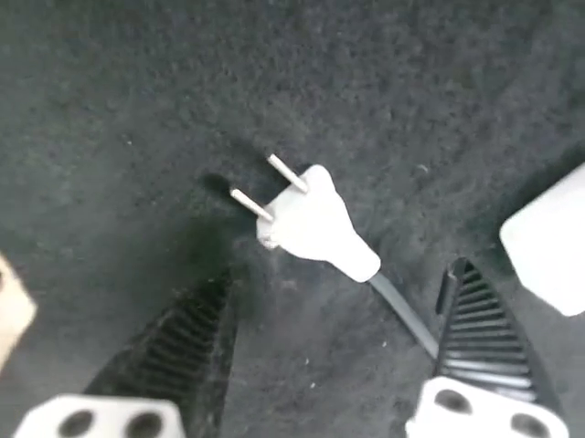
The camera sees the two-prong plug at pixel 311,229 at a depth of twelve centimetres.
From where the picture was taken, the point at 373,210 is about twelve centimetres away.
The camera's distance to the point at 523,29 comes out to eleven centimetres.
